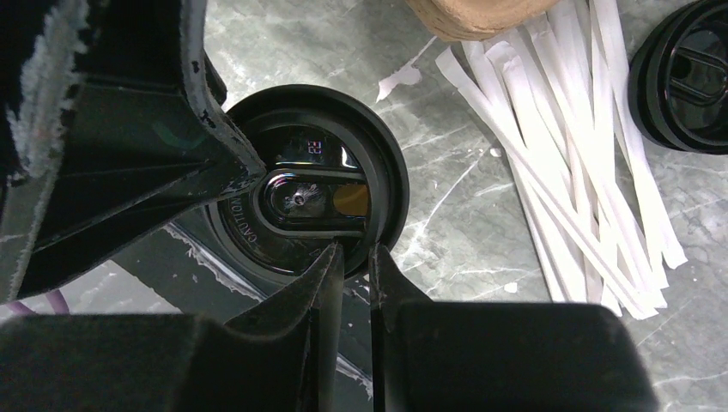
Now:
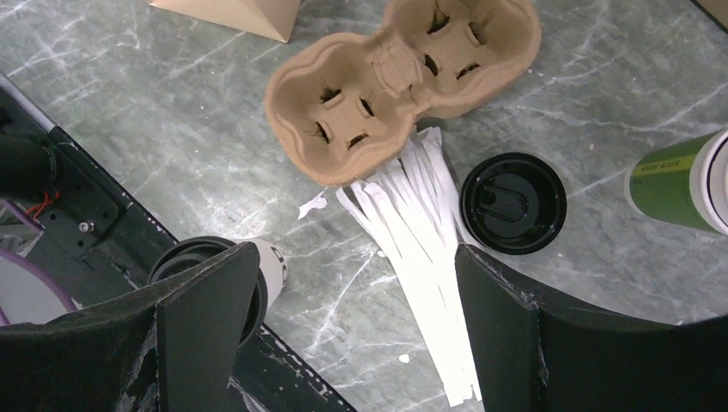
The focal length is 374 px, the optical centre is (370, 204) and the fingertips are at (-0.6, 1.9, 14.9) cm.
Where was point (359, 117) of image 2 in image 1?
out of view
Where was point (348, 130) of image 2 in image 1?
out of view
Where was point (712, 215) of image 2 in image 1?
out of view
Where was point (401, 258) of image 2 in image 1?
[525, 148]
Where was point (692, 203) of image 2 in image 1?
out of view
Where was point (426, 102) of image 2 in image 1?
out of view
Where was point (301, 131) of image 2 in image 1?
out of view
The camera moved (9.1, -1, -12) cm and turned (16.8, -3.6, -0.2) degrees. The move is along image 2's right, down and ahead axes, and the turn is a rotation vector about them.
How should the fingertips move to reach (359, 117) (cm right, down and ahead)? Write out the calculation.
Same point in image 1: out of view, so can't triangulate
Depth by eye ≈ 32.6 cm
Right of the camera = (x - centre x) · depth / focal length = (359 - 370) · 32.6 / 374 = -1.0 cm
Down from the camera = (y - centre y) · depth / focal length = (117 - 204) · 32.6 / 374 = -7.6 cm
From the fingertips = (right, down, depth) - fingertips = (-1.0, -7.6, 32.6) - (-0.6, 1.9, 14.9) = (-0.4, -9.5, 17.7) cm
Between the fingers? no
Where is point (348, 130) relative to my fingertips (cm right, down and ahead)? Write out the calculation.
Same point in image 1: out of view, so can't triangulate
Depth by eye ≈ 32.6 cm
Right of the camera = (x - centre x) · depth / focal length = (348 - 370) · 32.6 / 374 = -1.9 cm
Down from the camera = (y - centre y) · depth / focal length = (130 - 204) · 32.6 / 374 = -6.5 cm
From the fingertips = (right, down, depth) - fingertips = (-1.9, -6.5, 32.6) - (-0.6, 1.9, 14.9) = (-1.3, -8.4, 17.7) cm
Between the fingers? no
